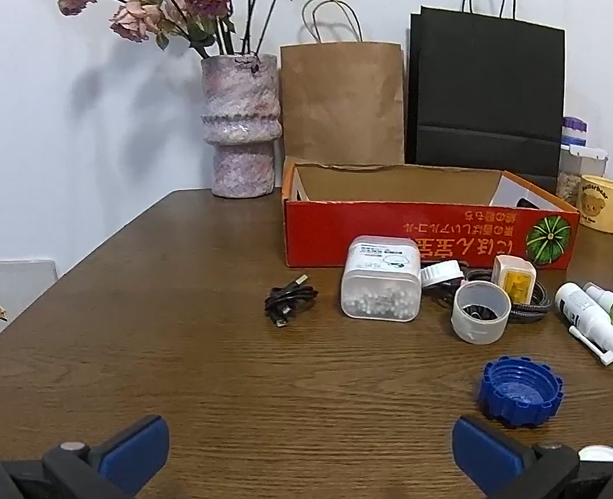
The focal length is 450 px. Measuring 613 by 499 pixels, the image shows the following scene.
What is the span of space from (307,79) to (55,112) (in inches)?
21.90

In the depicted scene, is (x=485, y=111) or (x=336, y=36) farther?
(x=336, y=36)

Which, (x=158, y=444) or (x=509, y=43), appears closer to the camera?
(x=158, y=444)

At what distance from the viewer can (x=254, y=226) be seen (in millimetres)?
608

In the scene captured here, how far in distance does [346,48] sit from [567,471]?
0.756 meters

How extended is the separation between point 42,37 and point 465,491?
1069 millimetres

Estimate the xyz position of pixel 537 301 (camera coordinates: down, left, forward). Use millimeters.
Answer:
(44, -223, 388)

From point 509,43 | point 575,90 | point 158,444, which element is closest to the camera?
point 158,444

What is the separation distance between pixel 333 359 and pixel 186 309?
151mm

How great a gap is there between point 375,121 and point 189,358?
0.557m

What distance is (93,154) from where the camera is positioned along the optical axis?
2.857ft

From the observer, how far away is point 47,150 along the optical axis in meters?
0.872

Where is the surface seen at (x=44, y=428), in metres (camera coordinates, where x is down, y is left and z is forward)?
(0.111, 0.173, 0.238)

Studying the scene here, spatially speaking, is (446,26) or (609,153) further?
(609,153)

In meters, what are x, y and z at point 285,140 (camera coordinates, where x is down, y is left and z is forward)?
(-0.196, 0.038, 0.790)

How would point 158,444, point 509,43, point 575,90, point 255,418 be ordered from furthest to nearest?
point 575,90
point 509,43
point 255,418
point 158,444

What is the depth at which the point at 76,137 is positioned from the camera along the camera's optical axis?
861 mm

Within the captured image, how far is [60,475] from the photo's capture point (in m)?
0.071

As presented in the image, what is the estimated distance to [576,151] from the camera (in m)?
0.672

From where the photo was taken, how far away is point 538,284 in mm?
394

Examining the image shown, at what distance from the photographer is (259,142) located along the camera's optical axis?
2.384 ft

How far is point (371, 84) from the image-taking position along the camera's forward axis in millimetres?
726

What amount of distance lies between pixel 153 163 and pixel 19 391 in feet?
2.197
